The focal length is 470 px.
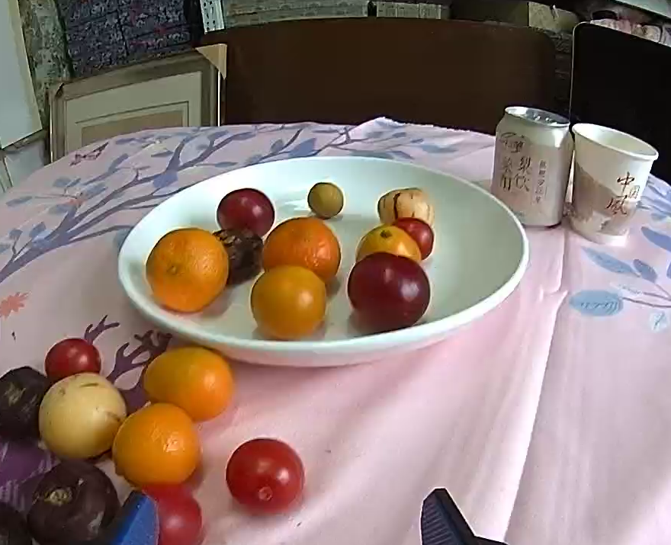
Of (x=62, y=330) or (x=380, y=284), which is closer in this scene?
(x=380, y=284)

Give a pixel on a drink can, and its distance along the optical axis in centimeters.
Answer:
[531,167], 33.6 centimeters

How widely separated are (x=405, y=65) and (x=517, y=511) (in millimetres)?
1077

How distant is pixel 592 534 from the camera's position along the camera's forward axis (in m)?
0.141

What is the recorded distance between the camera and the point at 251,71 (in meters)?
1.159

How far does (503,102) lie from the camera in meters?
1.014

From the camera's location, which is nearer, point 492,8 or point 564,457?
point 564,457

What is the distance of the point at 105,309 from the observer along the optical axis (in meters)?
0.281

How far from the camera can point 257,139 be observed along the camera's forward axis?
0.556m

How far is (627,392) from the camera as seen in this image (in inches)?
7.99

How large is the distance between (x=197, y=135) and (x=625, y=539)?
2.053 ft

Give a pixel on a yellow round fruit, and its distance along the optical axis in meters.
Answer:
[81, 415], 0.173 meters

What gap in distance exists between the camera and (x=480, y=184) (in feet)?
1.400

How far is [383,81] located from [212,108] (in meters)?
0.439

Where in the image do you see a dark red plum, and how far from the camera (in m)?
(388,290), 0.221 m

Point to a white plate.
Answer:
(487, 270)

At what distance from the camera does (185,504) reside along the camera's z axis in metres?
0.146

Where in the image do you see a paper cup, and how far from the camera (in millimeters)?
(609, 182), 309 millimeters

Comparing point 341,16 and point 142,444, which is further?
point 341,16

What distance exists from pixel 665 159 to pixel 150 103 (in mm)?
1304

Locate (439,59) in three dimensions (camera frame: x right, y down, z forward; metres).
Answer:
(0.249, -0.514, 1.019)

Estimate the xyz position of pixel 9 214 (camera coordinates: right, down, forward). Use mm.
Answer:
(-381, -91, 463)
